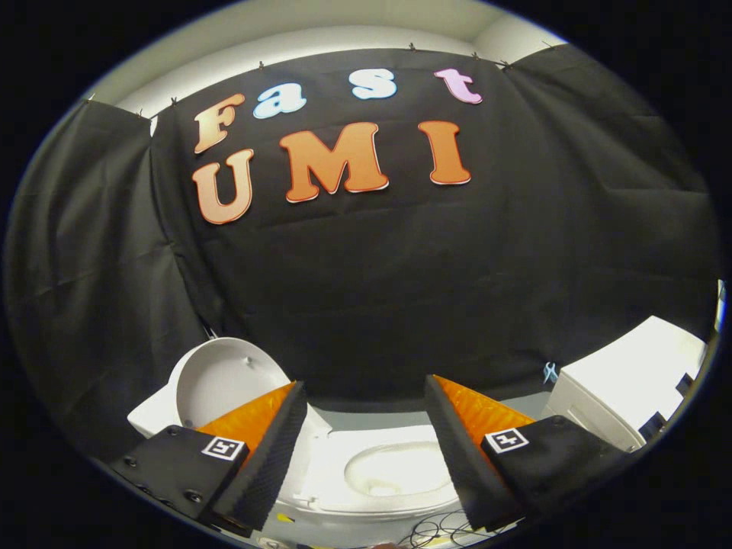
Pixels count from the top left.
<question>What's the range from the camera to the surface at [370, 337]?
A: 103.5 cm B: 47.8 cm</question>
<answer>A</answer>
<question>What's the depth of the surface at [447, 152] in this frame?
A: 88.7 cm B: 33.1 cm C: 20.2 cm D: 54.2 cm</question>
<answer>A</answer>
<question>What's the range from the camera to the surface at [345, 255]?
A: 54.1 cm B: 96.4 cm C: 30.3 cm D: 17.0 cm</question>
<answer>B</answer>
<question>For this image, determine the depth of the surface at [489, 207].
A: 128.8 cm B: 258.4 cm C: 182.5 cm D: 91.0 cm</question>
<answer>D</answer>
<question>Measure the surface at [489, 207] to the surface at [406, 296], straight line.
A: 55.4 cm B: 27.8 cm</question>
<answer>A</answer>
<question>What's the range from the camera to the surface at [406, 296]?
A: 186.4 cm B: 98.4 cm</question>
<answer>B</answer>
